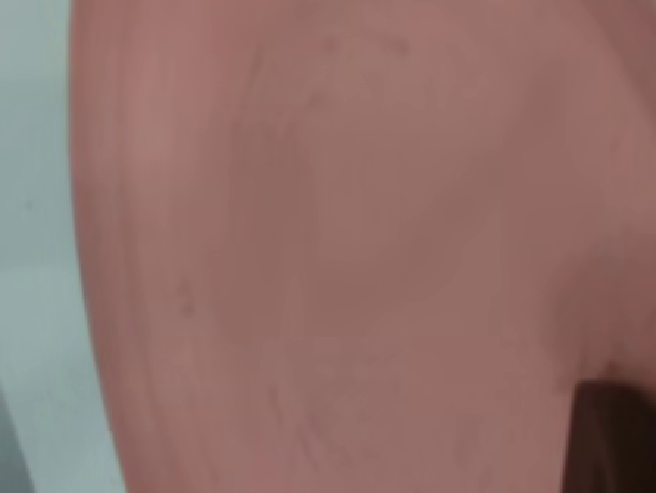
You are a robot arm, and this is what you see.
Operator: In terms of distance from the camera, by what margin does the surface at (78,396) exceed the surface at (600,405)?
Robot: 8.1 in
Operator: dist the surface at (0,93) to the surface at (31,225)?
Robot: 2.2 in
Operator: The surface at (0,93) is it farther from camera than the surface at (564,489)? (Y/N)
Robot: Y
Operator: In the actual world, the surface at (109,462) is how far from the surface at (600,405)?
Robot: 9.3 in
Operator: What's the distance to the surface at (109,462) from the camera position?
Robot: 12.5 in
